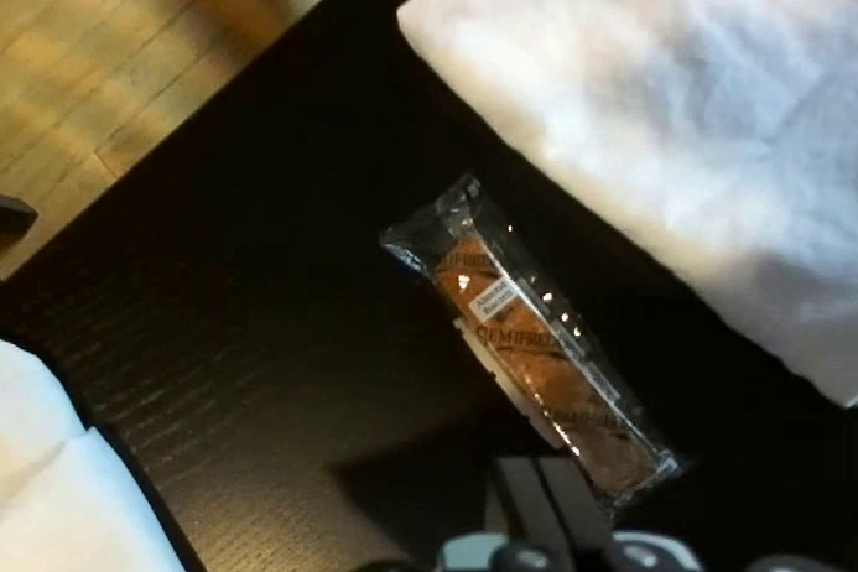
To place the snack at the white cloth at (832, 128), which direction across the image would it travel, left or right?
Right.

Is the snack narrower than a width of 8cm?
Yes.

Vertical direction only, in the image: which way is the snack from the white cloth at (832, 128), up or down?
Down.

